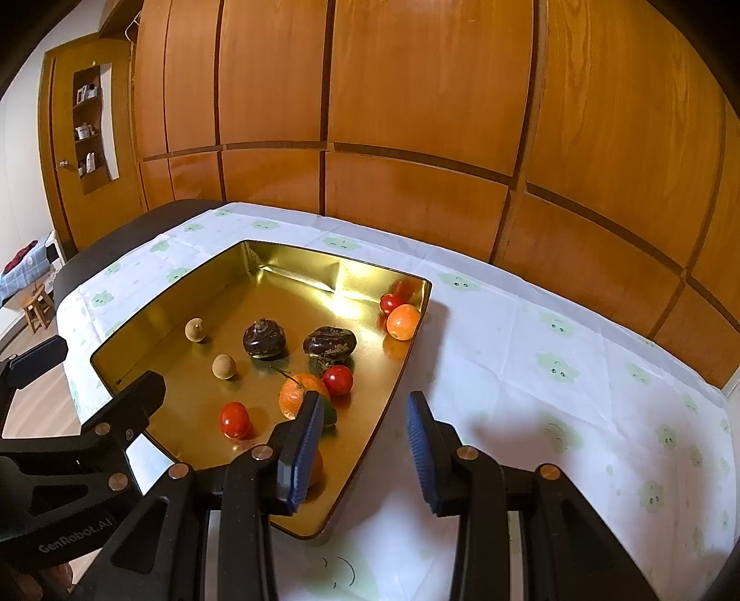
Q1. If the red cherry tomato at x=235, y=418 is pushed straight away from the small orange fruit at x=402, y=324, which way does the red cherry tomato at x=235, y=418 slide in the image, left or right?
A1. left

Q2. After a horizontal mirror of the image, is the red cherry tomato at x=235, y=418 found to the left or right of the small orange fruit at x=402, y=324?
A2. right

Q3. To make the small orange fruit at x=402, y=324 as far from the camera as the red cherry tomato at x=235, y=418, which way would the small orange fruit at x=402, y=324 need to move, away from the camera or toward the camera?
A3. toward the camera

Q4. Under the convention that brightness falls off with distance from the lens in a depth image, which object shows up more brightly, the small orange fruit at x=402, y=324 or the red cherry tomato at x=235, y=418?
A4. the red cherry tomato

